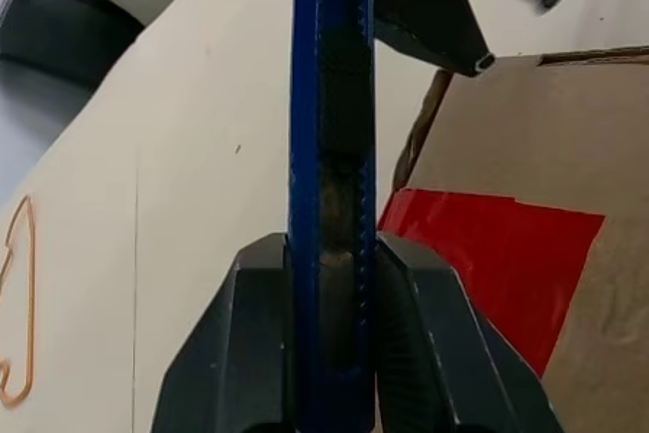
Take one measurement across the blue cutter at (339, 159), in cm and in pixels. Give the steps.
Real span ≈ 1.3 cm
Endpoints: (290, 159), (374, 160)
Span in the image = √((374 - 290)² + (160 - 159)²) = 84 px
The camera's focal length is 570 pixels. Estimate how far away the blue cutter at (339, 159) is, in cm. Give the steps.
Depth = focal length · real span / span in the image = 570 · 1.3 / 84 = 8.8 cm
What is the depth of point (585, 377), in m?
0.122
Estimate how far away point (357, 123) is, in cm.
9.1
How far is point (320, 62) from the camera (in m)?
0.093
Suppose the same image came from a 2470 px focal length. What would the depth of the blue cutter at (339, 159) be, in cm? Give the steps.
Depth = focal length · real span / span in the image = 2470 · 1.3 / 84 = 38.2 cm
